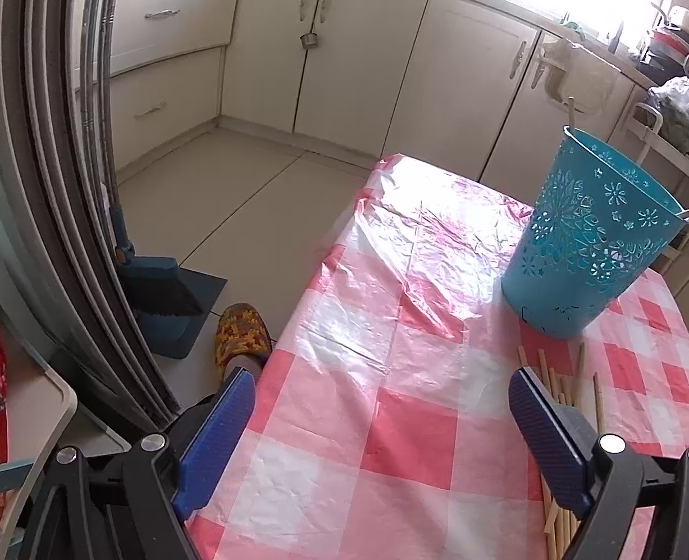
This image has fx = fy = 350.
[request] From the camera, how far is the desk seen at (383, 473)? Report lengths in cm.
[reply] 16.9 centimetres
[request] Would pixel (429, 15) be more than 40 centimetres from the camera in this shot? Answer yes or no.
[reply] Yes
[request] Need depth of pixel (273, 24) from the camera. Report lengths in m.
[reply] 1.005 metres
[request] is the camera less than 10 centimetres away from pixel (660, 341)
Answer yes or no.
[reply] No
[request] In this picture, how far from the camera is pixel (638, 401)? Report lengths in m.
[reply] 0.225 metres
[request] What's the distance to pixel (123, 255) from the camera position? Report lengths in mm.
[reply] 496 millimetres
